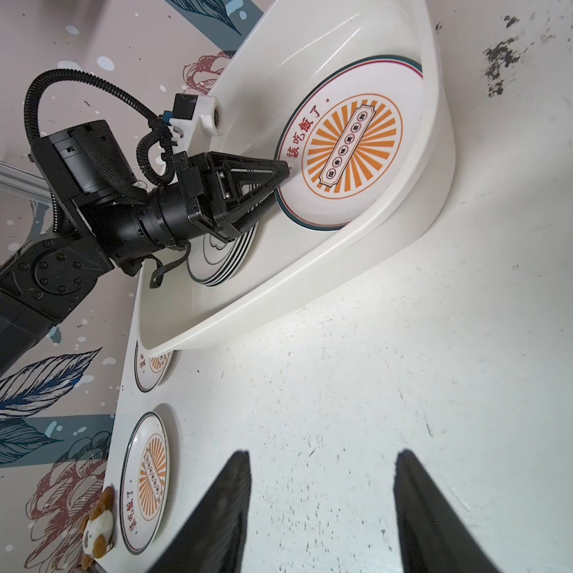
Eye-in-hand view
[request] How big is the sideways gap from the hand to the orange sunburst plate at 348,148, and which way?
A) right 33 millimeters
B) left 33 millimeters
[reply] A) right 33 millimeters
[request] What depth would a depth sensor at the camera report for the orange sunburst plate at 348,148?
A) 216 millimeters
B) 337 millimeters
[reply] B) 337 millimeters
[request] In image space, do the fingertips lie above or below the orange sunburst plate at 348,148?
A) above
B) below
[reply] B) below
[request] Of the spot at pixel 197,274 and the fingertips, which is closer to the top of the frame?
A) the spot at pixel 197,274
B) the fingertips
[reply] A) the spot at pixel 197,274
